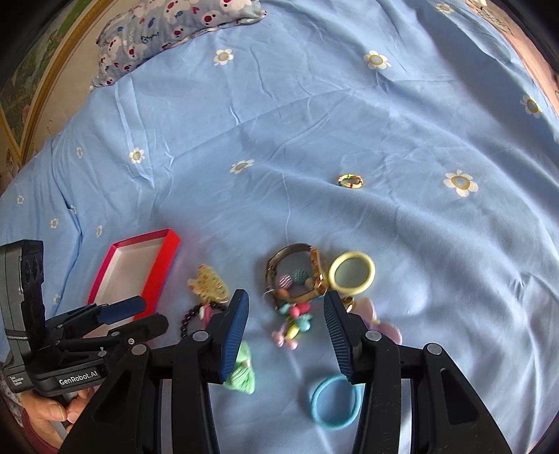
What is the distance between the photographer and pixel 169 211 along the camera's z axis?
1.195ft

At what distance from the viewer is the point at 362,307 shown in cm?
14.1

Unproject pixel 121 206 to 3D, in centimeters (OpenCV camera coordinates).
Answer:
(-47.2, -9.6, 48.9)

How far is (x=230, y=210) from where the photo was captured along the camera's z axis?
0.285 m

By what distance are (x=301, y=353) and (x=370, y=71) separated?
1.432ft

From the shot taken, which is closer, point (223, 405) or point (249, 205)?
point (223, 405)

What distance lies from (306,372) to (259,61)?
1.680 feet

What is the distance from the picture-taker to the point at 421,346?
0.113 m

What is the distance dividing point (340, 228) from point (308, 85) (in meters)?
0.308

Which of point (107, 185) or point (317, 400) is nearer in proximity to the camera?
point (317, 400)

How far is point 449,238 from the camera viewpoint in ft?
0.447

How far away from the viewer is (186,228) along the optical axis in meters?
0.308

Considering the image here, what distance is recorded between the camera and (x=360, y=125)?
294mm

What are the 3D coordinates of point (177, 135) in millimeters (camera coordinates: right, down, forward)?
(-252, -246, 421)

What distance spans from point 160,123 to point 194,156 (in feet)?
0.487

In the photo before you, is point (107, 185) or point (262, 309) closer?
point (262, 309)

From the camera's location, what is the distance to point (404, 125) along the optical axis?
10.44 inches
